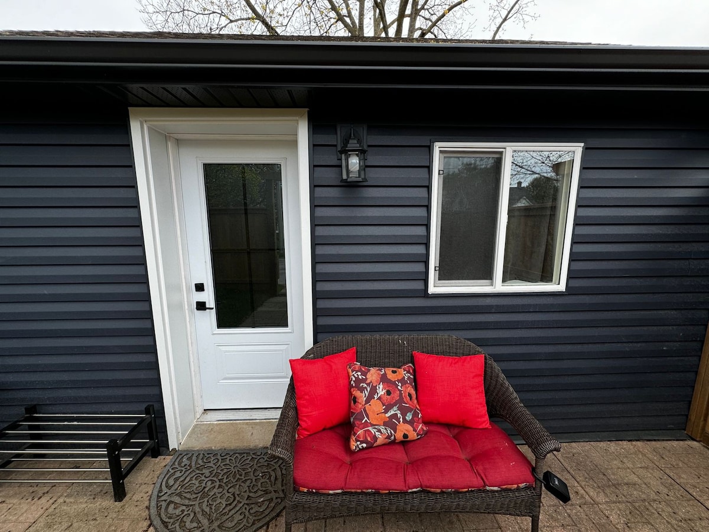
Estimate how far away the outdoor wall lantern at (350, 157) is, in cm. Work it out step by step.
Endpoints: (351, 124), (353, 182)
Real span ≈ 34.1 cm
Span in pixels = √((353 - 351)² + (182 - 124)²) = 58 px
Focal length ≈ 310 px
Distance = focal length · real span / span in pixels = 310 · 34.1 / 58 = 182.3 cm
